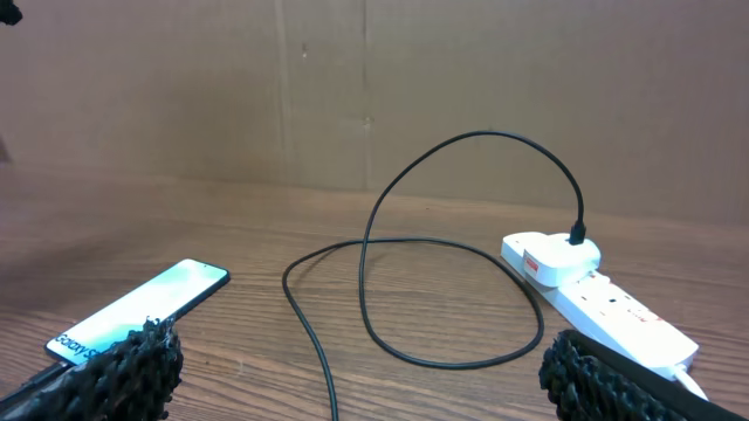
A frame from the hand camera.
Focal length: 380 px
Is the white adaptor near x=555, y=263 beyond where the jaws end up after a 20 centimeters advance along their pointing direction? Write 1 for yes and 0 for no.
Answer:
1
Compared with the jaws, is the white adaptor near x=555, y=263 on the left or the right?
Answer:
Going by the photo, right.
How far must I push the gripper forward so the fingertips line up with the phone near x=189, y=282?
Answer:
Around 27.1 centimeters to go.
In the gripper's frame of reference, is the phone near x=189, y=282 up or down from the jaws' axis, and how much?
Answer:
It's 17.5 centimeters down.
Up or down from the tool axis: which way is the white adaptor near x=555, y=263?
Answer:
Move down.
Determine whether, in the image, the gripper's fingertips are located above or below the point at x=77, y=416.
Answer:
In the image, the gripper's fingertips are above the point at x=77, y=416.
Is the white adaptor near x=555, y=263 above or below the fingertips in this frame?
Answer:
The white adaptor near x=555, y=263 appears above the fingertips in the frame.
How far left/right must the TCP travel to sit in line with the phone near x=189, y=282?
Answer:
Roughly 20.2 centimeters left.
